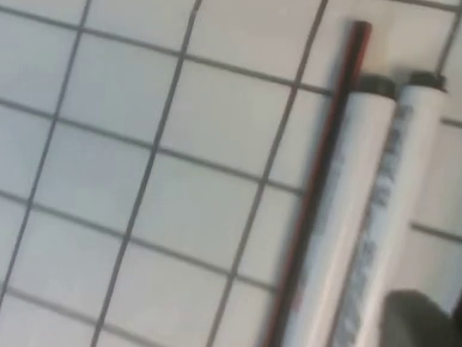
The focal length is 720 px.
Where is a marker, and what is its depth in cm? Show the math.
Pixel: (405, 160)
Endpoints: (353, 260), (393, 271)
Apparent span = √((393 - 353)² + (271 - 260)²) = 41 px
Real span ≈ 1.4 cm
Distance = focal length × real span / apparent span = 720 × 1.4 / 41 = 24.6 cm
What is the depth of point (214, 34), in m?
0.292
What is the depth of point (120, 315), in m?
0.303
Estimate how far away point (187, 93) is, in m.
0.296
